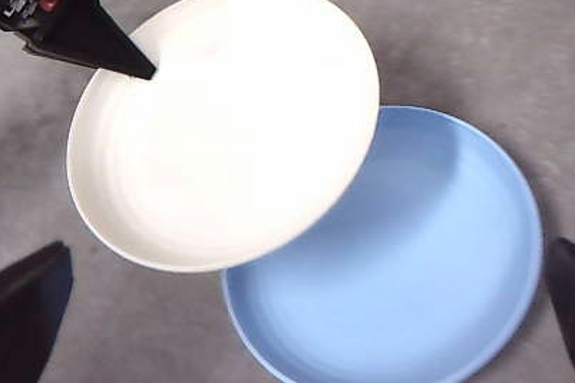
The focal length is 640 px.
**distance from the blue plate at pixel (406, 287) to the white plate at pixel (205, 164) (centimetres)? Answer in a sentence.**
The distance from the blue plate at pixel (406, 287) to the white plate at pixel (205, 164) is 14.5 centimetres.

**width of the white plate at pixel (205, 164) (centimetres)? Answer in a sentence.**
The real-world width of the white plate at pixel (205, 164) is close to 19.1 centimetres.

